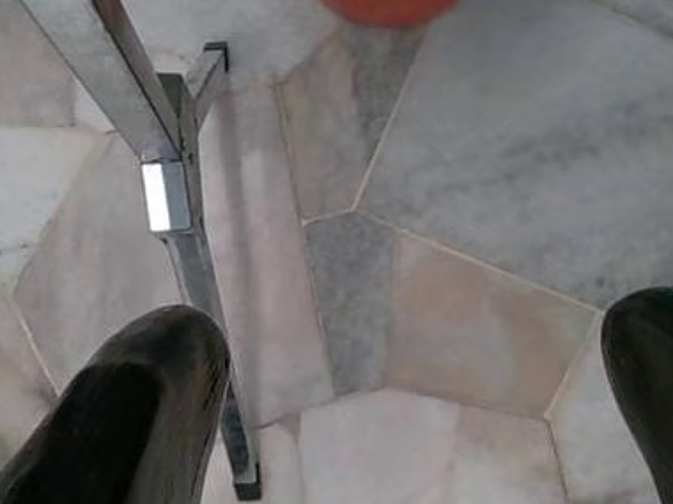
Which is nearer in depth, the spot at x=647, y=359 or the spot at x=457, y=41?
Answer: spot at x=647, y=359
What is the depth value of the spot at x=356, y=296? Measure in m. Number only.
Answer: 0.671
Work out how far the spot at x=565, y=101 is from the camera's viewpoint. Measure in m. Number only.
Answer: 0.712
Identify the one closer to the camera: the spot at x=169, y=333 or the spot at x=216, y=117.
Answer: spot at x=169, y=333
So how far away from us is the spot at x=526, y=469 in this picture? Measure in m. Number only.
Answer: 0.654
